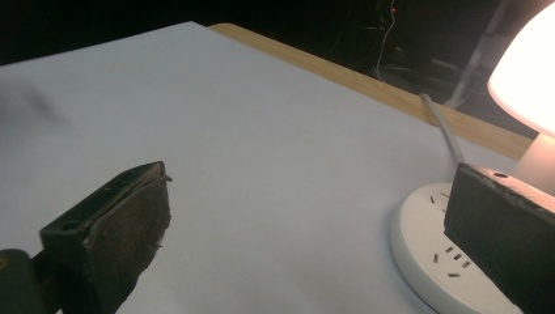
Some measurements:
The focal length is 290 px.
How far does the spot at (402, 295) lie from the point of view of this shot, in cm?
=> 20.7 centimetres
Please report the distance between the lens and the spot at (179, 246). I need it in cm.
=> 23.2 centimetres
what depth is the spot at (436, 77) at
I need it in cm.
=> 171.1 centimetres
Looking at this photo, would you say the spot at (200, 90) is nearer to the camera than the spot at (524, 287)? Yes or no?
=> No
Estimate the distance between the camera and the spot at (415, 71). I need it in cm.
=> 177.6 centimetres
